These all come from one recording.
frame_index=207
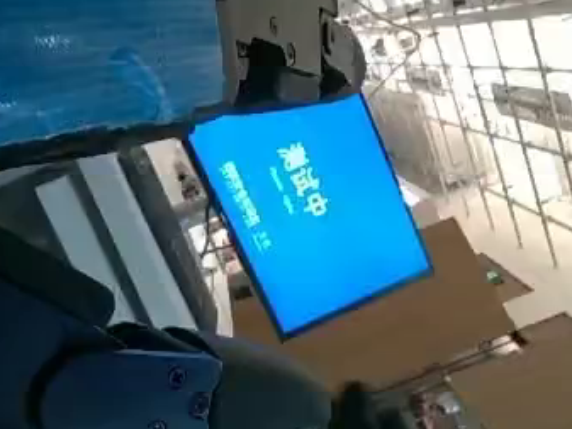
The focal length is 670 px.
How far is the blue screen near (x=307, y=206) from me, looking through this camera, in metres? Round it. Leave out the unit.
1.3
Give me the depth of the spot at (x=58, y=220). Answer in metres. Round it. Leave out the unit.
1.0
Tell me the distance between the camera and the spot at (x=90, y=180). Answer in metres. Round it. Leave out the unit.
1.0
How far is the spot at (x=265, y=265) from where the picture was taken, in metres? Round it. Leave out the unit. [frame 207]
1.3
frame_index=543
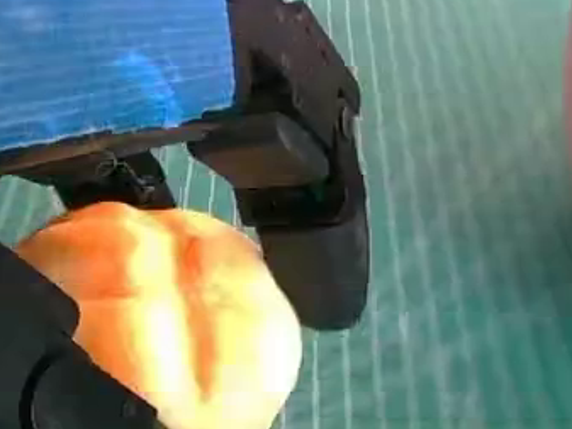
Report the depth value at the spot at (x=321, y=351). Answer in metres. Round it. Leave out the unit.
0.2
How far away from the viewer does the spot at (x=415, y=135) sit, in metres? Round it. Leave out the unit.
0.3
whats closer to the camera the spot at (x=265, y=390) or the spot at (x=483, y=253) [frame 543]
spot at (x=265, y=390)
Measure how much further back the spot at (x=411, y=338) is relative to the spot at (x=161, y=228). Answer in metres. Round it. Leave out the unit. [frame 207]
2.0
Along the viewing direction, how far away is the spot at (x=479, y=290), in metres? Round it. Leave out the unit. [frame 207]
3.2
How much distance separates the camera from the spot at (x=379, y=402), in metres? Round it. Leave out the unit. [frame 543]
0.2
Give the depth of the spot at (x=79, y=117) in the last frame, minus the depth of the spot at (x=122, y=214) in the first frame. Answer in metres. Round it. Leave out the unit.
-1.0
